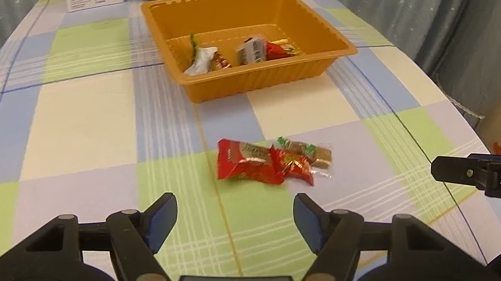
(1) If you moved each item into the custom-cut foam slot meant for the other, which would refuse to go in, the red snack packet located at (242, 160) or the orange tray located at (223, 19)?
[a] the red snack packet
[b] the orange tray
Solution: [b] the orange tray
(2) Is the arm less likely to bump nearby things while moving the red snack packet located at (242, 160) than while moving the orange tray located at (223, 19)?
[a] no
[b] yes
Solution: [b] yes
